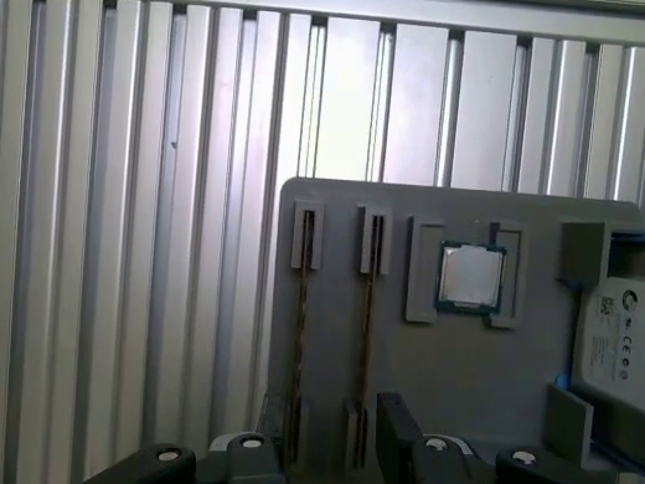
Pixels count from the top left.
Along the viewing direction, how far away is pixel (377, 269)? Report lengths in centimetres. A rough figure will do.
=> ~27 centimetres
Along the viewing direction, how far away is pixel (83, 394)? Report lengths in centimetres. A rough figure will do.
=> ~28 centimetres
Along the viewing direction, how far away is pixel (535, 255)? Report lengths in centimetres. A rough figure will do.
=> ~28 centimetres
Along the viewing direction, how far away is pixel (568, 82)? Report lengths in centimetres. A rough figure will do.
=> ~29 centimetres
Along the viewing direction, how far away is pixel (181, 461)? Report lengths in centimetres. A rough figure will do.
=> ~10 centimetres
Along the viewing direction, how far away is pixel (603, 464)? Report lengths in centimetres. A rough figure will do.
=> ~25 centimetres
